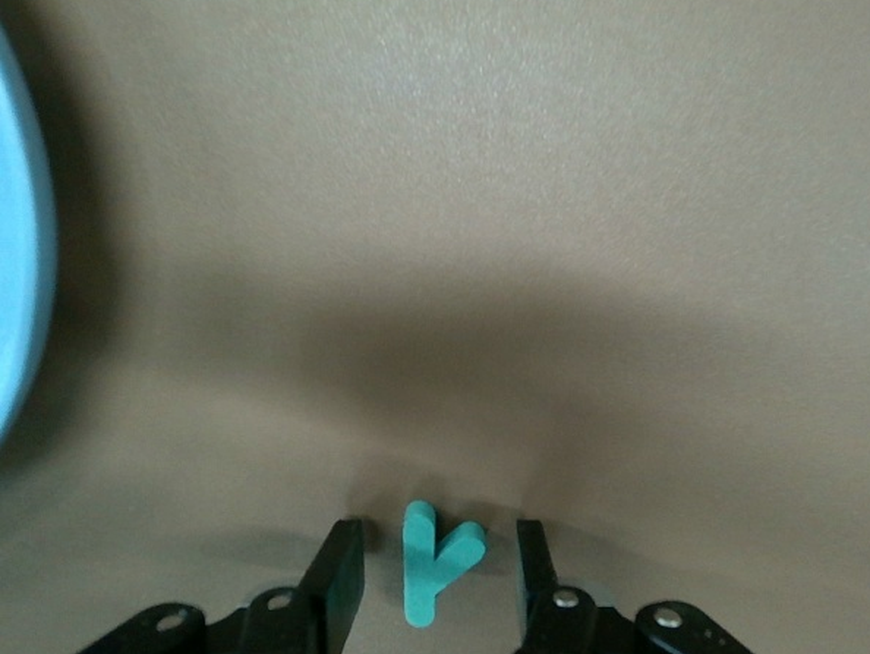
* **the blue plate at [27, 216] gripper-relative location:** left 8 centimetres / up 9 centimetres / back 5 centimetres
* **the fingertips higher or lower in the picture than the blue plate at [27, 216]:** lower
